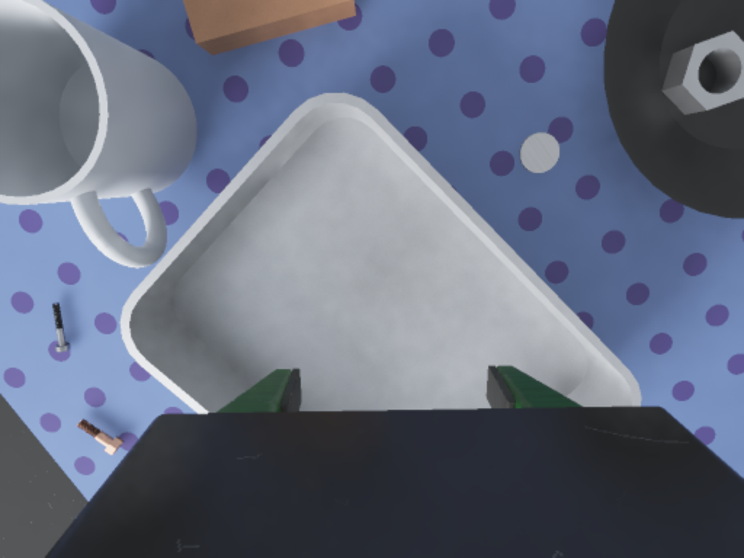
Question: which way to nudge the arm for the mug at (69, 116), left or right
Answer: left

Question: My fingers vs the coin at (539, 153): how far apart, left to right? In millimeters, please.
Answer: right by 87 mm

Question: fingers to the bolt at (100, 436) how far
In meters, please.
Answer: 0.245 m

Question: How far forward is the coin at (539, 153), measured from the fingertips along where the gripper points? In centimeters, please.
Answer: 14.2 cm

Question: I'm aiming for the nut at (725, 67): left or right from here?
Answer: right

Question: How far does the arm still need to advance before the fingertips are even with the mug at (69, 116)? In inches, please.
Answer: 5.7 in

